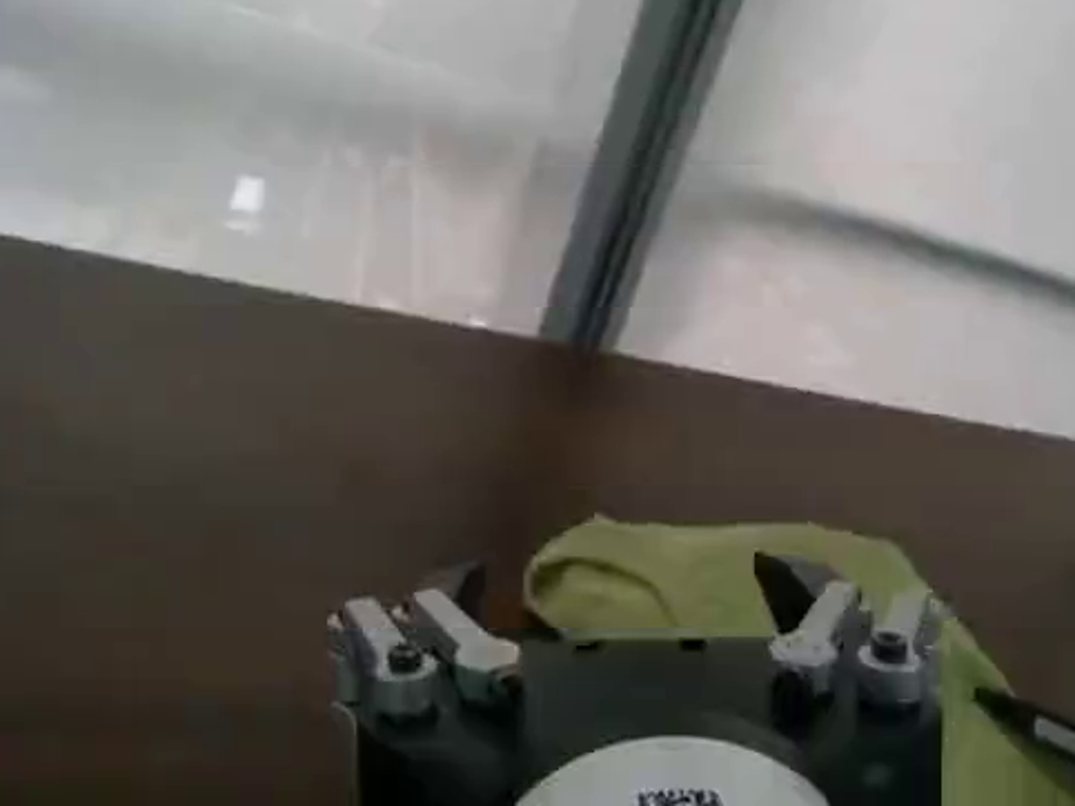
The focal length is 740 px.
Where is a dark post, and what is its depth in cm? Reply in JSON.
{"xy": [628, 154], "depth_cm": 79.9}
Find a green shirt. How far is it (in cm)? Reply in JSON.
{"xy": [706, 577], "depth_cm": 43.1}
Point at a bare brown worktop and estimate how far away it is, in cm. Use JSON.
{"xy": [172, 477], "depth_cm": 40.9}
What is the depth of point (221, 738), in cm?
30.0
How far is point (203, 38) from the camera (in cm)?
66.2
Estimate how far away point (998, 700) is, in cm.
41.8
